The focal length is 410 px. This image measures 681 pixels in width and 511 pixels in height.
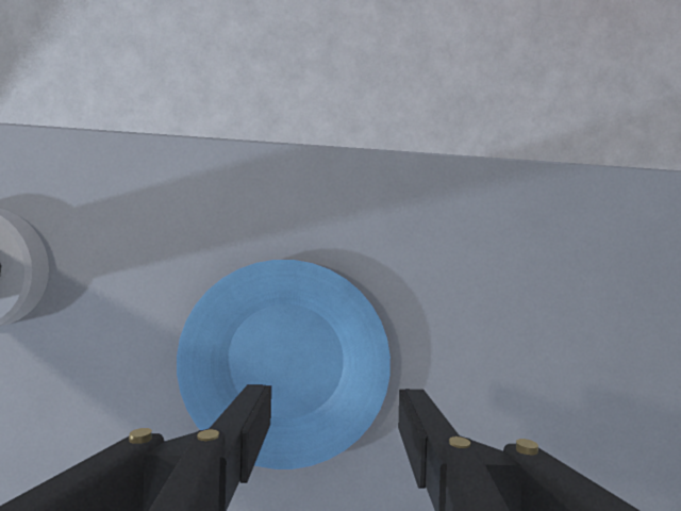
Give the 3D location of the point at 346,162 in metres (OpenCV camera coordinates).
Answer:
(0.004, -0.070, 0.305)

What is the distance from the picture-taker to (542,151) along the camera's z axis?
124.6 cm

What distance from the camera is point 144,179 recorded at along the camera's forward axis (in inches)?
11.88

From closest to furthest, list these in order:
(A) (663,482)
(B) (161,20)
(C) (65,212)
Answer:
(C) (65,212) < (A) (663,482) < (B) (161,20)

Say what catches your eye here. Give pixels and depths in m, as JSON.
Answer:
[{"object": "plate", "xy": [288, 350], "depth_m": 0.307}]

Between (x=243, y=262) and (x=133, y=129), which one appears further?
(x=133, y=129)

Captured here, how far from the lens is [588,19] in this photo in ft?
4.031

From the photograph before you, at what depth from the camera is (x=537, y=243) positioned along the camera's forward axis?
1.021ft

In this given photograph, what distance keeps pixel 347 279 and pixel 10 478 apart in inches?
11.81

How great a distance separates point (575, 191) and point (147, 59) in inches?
50.56

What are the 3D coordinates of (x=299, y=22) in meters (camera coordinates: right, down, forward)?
(-0.122, -0.692, 1.210)

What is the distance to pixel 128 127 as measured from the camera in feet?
3.983

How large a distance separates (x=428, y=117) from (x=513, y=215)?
101.0 centimetres

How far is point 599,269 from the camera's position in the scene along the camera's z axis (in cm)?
31.3

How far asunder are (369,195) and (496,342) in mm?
150

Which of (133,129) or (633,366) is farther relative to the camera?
(133,129)

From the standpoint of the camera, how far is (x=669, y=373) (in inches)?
12.56

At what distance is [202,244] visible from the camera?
1.002 ft
